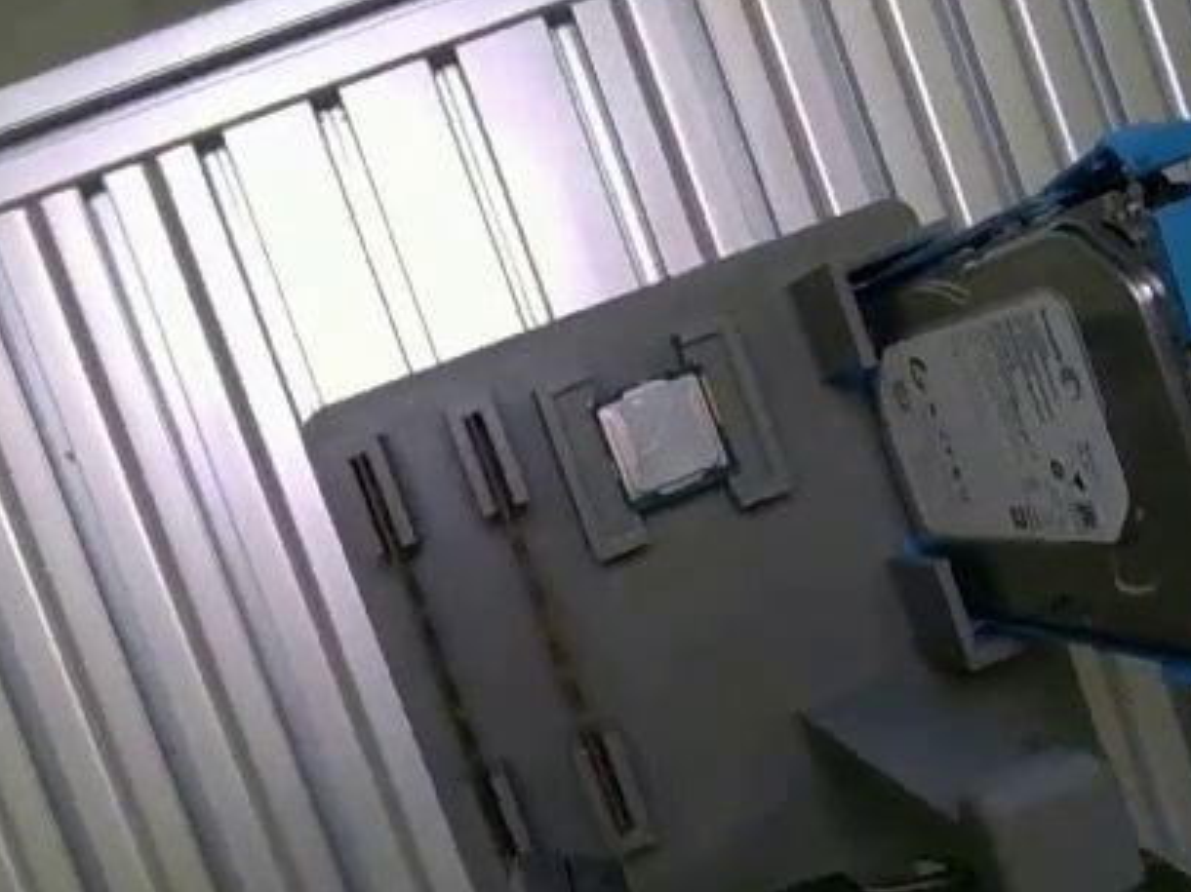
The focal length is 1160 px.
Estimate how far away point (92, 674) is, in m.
0.37
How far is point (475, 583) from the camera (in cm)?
36.2
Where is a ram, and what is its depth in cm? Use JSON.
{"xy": [542, 615], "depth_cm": 36.3}
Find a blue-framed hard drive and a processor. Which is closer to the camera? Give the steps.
Blue-framed hard drive: pixel (1043, 448), depth ≈ 27.3 cm
Processor: pixel (656, 437), depth ≈ 35.1 cm
Compare the depths: 27.3 < 35.1
Closer to the camera: blue-framed hard drive
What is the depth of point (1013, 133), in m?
0.37
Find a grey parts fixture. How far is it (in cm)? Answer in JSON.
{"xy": [776, 671], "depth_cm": 36.7}
